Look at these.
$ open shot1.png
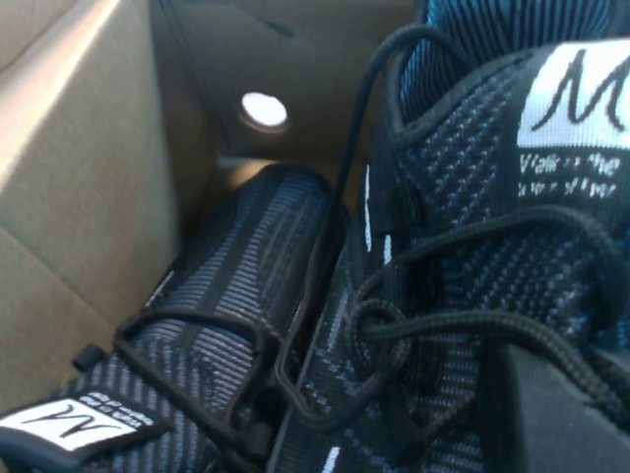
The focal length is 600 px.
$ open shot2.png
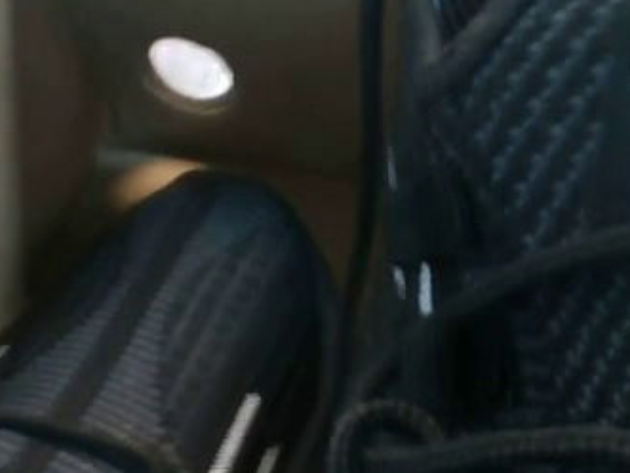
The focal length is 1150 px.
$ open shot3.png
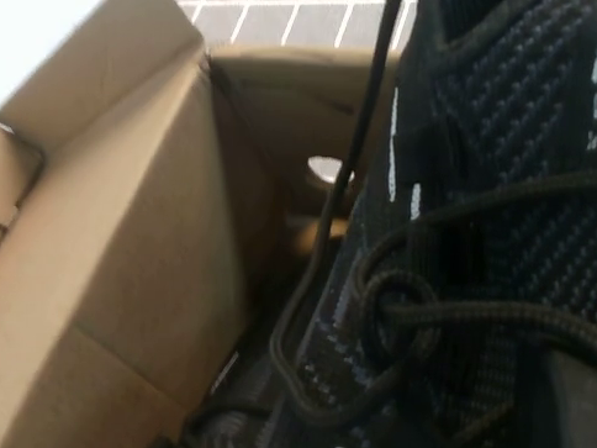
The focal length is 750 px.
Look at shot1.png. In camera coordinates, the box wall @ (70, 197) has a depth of 20.8 centimetres.
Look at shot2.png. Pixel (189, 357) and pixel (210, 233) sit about 4.0 centimetres from each other.
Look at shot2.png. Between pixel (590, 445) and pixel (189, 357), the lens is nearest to pixel (590, 445).
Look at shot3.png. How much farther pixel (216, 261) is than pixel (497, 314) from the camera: 21.8 centimetres.
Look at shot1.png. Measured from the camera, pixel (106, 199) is 22.7 centimetres away.
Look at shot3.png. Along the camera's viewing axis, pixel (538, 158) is 11.0 centimetres out.
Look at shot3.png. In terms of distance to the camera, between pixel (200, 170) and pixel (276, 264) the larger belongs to pixel (276, 264).
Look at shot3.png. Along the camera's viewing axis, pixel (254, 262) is 35.2 centimetres out.
